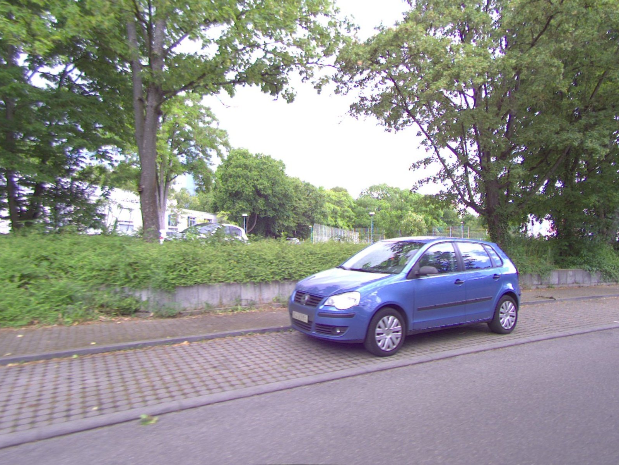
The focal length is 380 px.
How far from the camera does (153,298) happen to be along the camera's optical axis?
21.0 ft

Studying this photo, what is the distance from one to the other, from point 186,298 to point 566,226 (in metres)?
12.7

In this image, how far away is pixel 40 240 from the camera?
751 centimetres

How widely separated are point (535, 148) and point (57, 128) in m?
15.7

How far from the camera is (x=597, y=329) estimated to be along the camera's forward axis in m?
6.32

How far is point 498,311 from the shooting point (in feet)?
19.6

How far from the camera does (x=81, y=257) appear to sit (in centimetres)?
707

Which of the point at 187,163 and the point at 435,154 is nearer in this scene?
the point at 435,154

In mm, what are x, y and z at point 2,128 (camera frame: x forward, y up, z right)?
(10827, 2873, -8889)

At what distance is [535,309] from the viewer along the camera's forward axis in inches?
307

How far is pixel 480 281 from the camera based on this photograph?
5730mm

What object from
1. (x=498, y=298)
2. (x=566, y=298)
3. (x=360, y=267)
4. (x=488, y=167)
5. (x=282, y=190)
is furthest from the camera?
(x=282, y=190)

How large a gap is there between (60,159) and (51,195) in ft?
7.48

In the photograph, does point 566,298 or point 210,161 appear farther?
point 210,161

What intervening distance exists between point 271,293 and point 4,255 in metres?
4.78

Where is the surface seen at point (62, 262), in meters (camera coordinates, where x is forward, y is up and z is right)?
(7.08, -0.54, -4.68)

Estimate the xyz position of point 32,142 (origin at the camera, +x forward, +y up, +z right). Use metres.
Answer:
(11.72, 2.69, -8.65)

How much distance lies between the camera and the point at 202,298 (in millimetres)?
6742

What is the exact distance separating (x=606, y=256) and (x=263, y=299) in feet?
41.5

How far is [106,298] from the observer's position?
6.33 m

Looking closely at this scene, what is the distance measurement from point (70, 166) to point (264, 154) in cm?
5180

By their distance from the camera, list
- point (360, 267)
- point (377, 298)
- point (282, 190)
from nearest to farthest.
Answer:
1. point (377, 298)
2. point (360, 267)
3. point (282, 190)

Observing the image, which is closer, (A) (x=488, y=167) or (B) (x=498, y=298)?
(B) (x=498, y=298)
